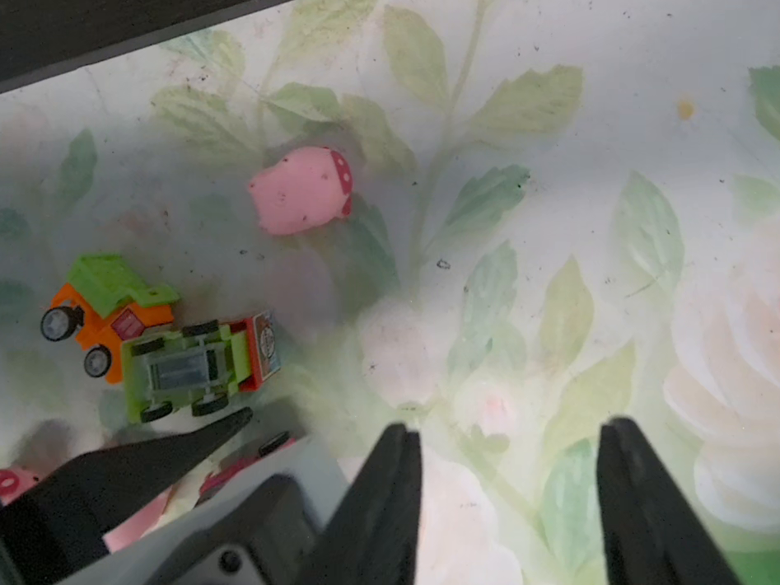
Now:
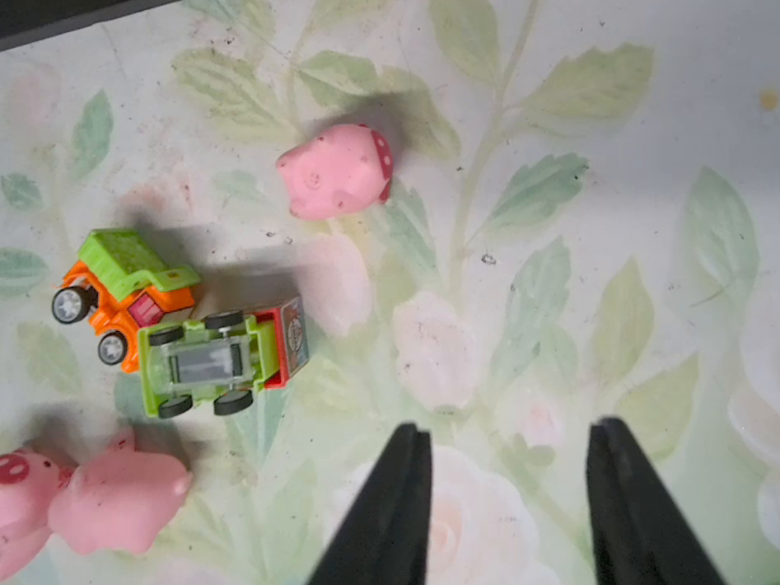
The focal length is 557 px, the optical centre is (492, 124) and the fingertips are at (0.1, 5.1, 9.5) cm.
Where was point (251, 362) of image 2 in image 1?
[226, 366]
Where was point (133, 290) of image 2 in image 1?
[116, 307]
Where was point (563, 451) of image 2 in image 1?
[517, 438]
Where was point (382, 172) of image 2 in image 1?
[343, 189]
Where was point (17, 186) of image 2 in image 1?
[7, 220]
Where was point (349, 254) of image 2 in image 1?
[316, 266]
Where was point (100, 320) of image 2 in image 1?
[86, 336]
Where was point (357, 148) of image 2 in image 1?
[319, 168]
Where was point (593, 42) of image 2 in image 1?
[529, 65]
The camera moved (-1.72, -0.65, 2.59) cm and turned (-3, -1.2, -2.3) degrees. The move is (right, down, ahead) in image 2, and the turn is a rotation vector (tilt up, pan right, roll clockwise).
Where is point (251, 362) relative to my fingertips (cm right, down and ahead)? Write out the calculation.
Same point in image 1: (226, 366)
Lens distortion: small
Corrected for the turn = (226, 366) rotated by (3, 1.2, 2.3) degrees = (237, 320)
Disparity in y = 320 - 362 = -42 px
Pixels from centre = 320 - 124 = 196 px
Depth = (focal length × move down - pixels from centre × move ahead) / disparity = (557 × (-0.65) - 196 × 2.59) / (-42) = (-362.05 - 507.64) / (-42) = -869.69 / (-42) = 20.7 cm
Right of the camera ≈ -9.0 cm
Down from the camera ≈ 8.3 cm
From the fingertips = (right, down, depth) - fingertips = (-9.0, 8.3, 20.7) - (0.1, 5.1, 9.5) = (-9.1, 3.2, 11.2) cm
Between the fingers? no
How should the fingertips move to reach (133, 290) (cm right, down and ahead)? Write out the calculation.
Same point in image 1: (116, 307)
Lens distortion: small
Corrected for the turn = (116, 307) rotated by (3, 1.2, 2.3) degrees = (132, 258)
Disparity in y = 258 - 290 = -32 px
Pixels from centre = 258 - 124 = 134 px
Depth = (focal length × move down - pixels from centre × move ahead) / disparity = (557 × (-0.65) - 134 × 2.59) / (-32) = (-362.05 - 347.06) / (-32) = -709.11 / (-32) = 22.2 cm
Right of the camera ≈ -14.4 cm
Down from the camera ≈ 6.2 cm
From the fingertips = (right, down, depth) - fingertips = (-14.4, 6.2, 22.2) - (0.1, 5.1, 9.5) = (-14.5, 1.1, 12.7) cm
Between the fingers? no
